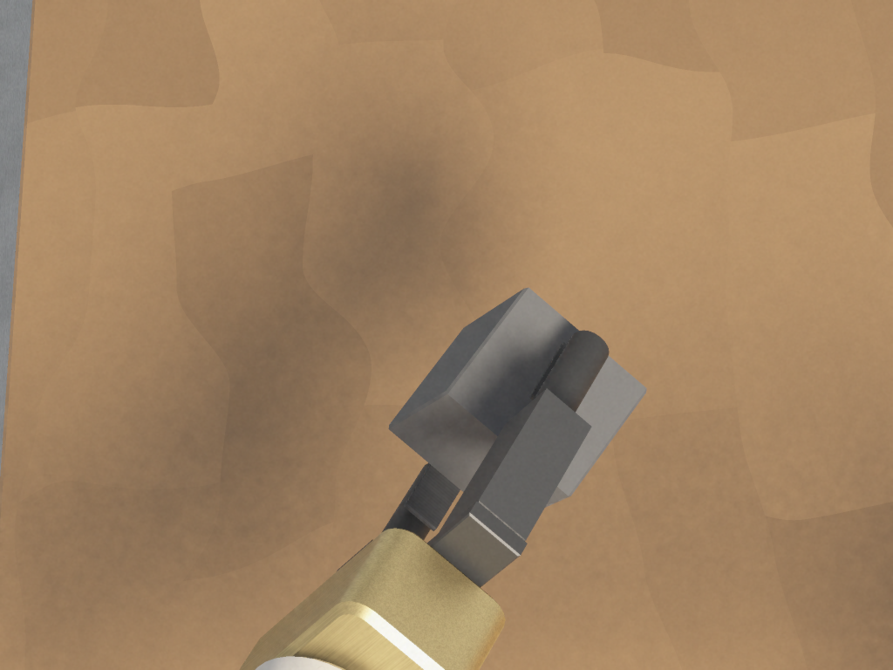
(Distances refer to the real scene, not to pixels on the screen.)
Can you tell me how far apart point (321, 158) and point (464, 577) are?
0.42m

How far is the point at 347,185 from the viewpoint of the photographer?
46.15 inches

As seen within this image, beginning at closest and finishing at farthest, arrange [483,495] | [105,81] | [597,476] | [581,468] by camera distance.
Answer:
[483,495], [581,468], [597,476], [105,81]

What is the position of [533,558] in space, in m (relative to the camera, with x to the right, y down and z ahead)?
(0.032, 0.081, 1.042)

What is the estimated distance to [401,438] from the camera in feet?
2.99

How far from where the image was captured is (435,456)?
0.91 metres

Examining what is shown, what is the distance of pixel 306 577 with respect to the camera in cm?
105.3

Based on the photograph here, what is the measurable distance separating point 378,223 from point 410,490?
0.26 metres

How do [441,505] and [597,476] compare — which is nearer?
[441,505]

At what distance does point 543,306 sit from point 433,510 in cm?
7.8

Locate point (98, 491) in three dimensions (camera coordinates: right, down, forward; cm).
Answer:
(-13.3, 6.0, 109.4)

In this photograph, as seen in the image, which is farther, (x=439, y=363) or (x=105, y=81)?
(x=105, y=81)

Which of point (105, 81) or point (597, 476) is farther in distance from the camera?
point (105, 81)

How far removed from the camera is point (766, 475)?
104.8 cm

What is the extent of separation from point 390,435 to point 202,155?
17.6 centimetres

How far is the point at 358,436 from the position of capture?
1090 millimetres

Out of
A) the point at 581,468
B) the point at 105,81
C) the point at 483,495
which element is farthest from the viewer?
the point at 105,81

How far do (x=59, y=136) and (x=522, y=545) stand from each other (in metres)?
0.49

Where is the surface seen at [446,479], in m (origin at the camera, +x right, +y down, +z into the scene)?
(0.000, 0.046, 0.914)

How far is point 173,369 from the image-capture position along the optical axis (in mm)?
1126

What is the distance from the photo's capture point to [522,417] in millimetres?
819

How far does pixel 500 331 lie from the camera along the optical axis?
86.8 cm

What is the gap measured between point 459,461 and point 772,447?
0.646 feet
